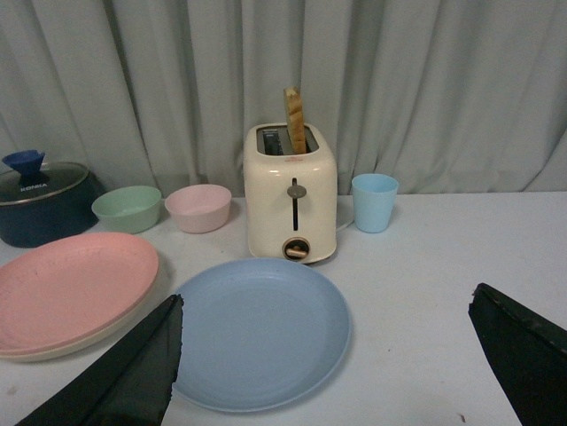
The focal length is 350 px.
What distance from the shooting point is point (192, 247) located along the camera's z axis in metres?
0.58

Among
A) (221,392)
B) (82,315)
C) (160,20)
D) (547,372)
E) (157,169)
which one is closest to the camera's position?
(547,372)

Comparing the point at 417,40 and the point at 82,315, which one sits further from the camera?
the point at 417,40

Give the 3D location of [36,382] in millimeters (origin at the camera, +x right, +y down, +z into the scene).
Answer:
(-264, 177, 373)

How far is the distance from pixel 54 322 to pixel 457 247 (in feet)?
1.94

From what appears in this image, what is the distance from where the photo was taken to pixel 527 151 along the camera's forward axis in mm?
667

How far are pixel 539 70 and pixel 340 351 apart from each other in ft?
1.87

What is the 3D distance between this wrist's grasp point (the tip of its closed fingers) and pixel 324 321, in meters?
0.34

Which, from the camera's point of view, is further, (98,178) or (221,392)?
(98,178)

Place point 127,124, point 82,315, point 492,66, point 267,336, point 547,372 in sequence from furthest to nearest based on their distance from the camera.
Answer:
point 127,124
point 492,66
point 82,315
point 267,336
point 547,372

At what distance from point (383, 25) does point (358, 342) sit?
1.523 feet

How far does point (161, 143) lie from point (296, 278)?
1.228ft

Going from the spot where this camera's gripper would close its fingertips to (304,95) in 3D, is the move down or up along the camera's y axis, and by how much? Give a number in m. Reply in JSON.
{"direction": "up", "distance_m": 0.229}

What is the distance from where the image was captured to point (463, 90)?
23.62 inches

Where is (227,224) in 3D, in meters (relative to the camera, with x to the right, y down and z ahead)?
(-0.103, 0.014, 0.641)

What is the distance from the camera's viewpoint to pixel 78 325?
0.43 meters

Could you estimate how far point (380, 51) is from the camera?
1.838 feet

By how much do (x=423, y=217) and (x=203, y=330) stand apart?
44.2 centimetres

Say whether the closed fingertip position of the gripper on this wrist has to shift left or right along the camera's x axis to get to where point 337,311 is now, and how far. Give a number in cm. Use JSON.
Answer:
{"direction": "right", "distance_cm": 5.7}

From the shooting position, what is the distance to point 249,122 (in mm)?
620

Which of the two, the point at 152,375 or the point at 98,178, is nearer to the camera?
the point at 152,375

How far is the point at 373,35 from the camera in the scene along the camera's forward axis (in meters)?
0.56

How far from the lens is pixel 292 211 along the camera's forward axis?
0.47 meters

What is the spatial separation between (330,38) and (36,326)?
0.57 meters

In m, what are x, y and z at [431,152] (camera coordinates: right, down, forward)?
(0.278, -0.123, 0.664)

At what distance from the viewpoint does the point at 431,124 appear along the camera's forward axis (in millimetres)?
632

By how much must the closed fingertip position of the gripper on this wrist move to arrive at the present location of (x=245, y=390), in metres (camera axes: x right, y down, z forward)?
(-0.046, 0.152, 0.254)
